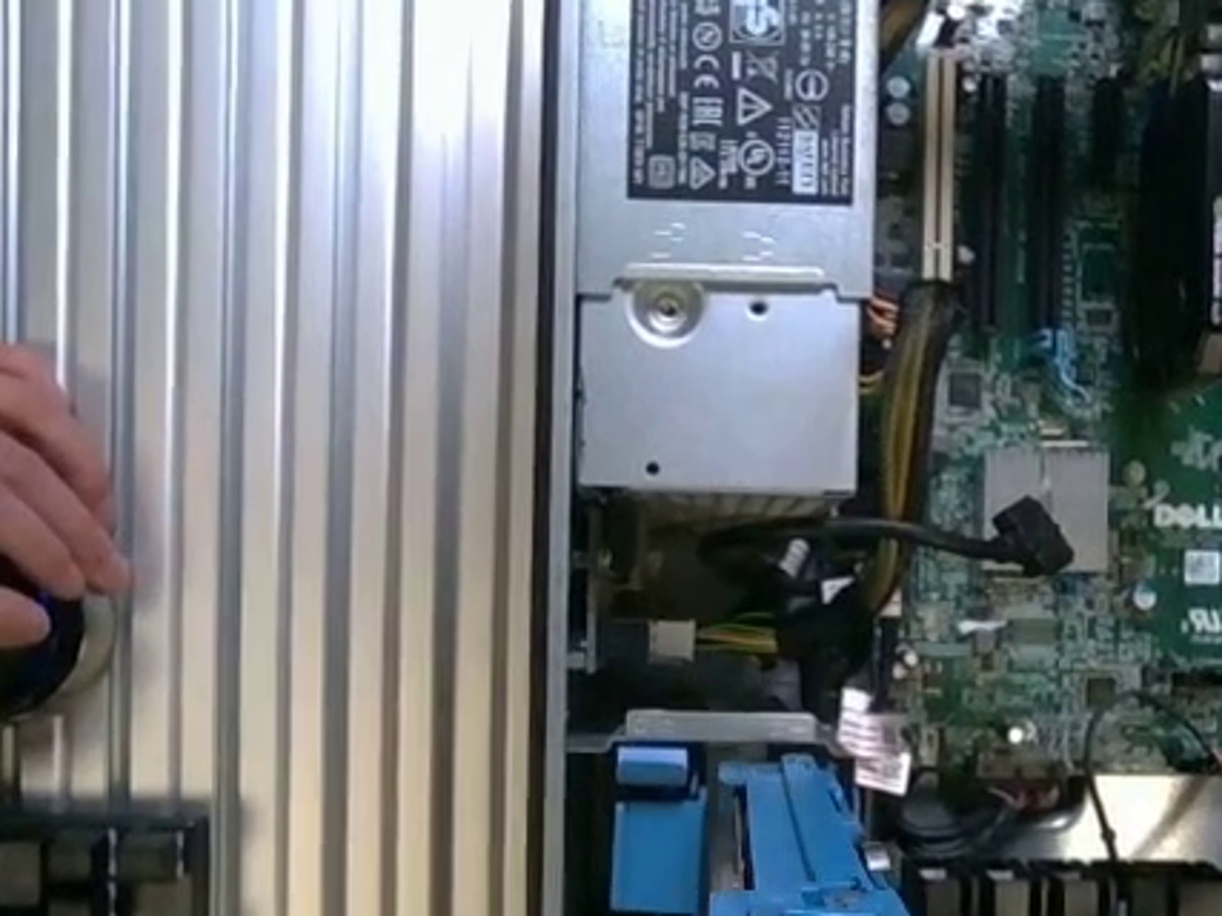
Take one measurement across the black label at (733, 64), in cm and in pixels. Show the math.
Real size ≈ 5.0 cm
Endpoints: (630, 62), (853, 67)
Apparent size = √((853 - 630)² + (67 - 62)²) = 223 px
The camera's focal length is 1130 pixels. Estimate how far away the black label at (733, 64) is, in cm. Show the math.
Depth = focal length × real size / apparent size = 1130 × 5.0 / 223 = 25.3 cm
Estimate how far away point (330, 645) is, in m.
0.422
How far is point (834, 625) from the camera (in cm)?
33.3
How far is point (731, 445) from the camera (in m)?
0.253
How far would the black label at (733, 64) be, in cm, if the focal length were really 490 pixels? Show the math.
Depth = focal length × real size / apparent size = 490 × 5.0 / 223 = 11.0 cm
